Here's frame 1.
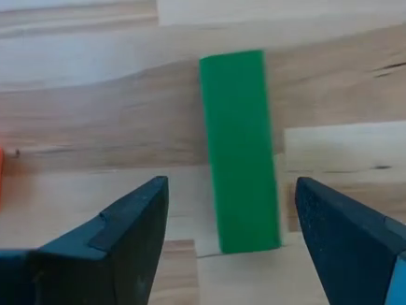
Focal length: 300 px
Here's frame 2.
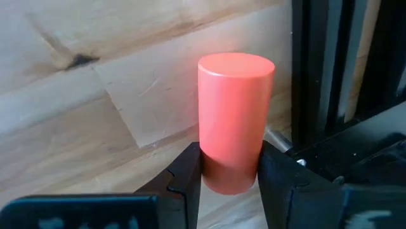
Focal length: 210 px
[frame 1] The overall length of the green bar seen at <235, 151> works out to 0.072 m.
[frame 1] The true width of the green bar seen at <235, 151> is 0.023 m.
